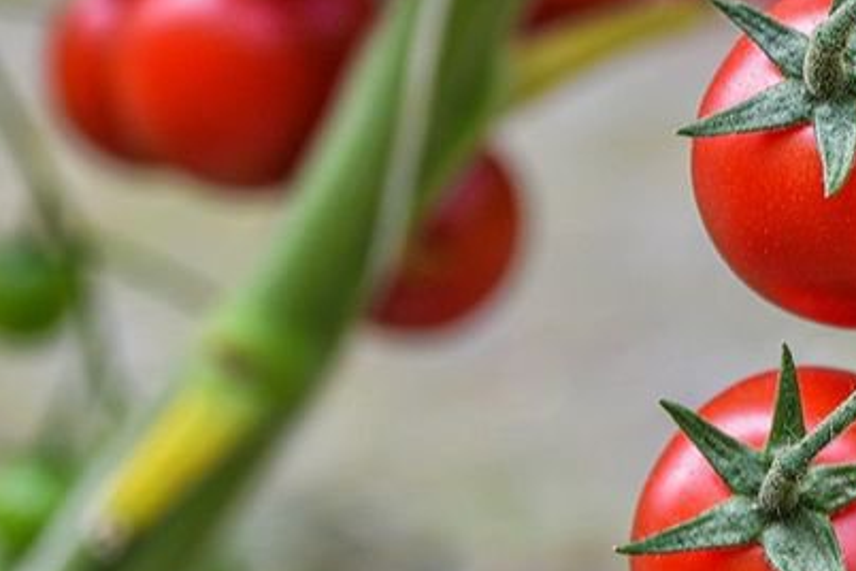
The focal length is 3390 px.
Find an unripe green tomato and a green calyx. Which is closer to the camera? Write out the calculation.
Unripe green tomato: at (22, 288), depth ≈ 52.8 cm
Green calyx: at (784, 512), depth ≈ 27.4 cm
Compare the depths: 27.4 < 52.8
Closer to the camera: green calyx
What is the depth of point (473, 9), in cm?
45.0
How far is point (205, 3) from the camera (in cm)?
47.5
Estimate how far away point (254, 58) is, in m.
0.473
